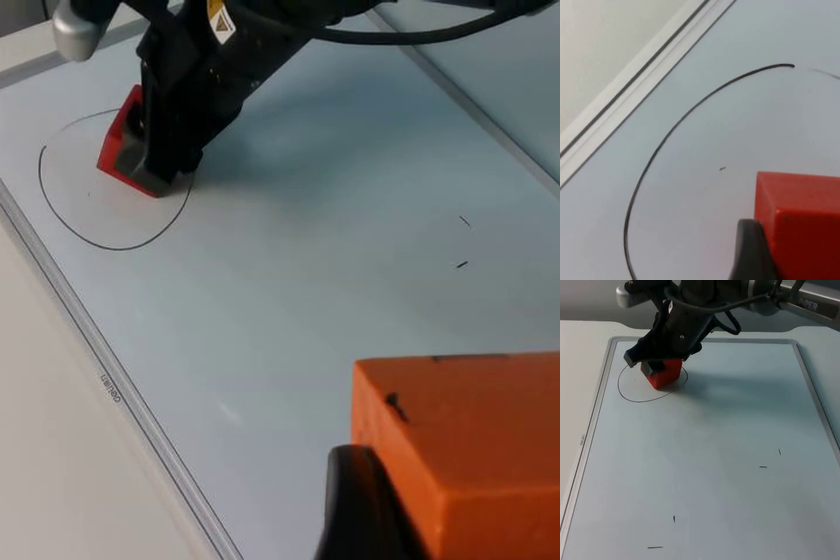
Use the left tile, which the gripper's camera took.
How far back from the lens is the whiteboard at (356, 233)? 549 millimetres.
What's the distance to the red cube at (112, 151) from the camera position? 504 millimetres.
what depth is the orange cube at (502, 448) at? 103 millimetres.
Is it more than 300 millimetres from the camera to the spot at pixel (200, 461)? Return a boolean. True
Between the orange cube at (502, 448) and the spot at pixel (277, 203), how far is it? 464 millimetres.
